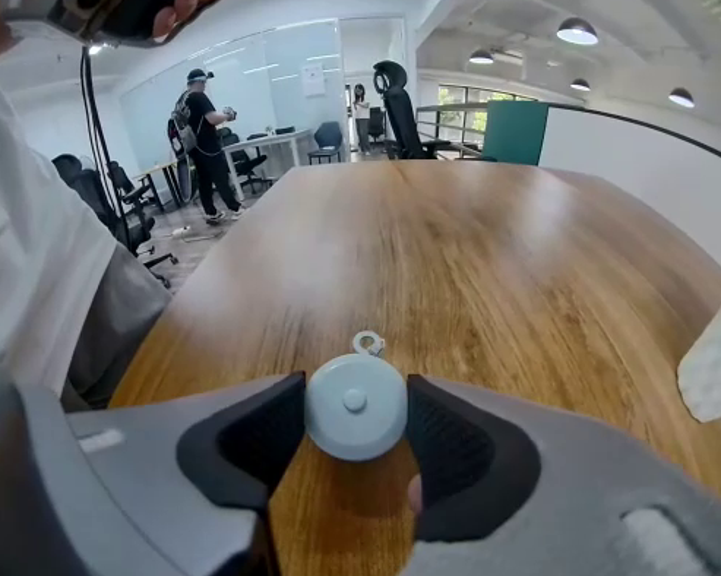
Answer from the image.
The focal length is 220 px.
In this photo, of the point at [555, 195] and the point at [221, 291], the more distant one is the point at [555, 195].
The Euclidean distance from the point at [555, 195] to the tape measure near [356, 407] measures 49.2 centimetres.
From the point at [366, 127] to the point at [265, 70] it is 200.4 centimetres.
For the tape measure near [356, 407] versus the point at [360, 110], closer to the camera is the tape measure near [356, 407].
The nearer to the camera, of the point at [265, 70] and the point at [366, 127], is the point at [265, 70].
